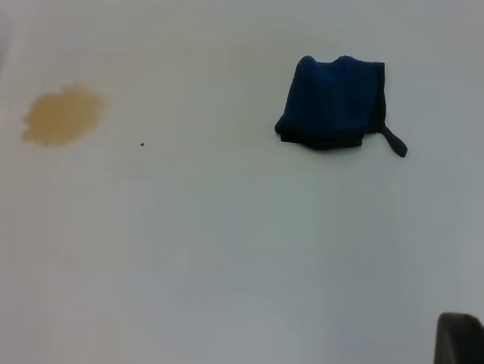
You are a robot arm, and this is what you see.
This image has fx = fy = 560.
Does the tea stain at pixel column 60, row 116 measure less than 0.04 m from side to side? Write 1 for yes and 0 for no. 0
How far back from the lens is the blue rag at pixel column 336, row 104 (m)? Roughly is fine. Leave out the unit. 0.60
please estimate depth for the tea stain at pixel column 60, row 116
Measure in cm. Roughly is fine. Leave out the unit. 61
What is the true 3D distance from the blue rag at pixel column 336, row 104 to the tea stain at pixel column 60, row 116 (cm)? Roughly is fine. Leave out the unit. 30
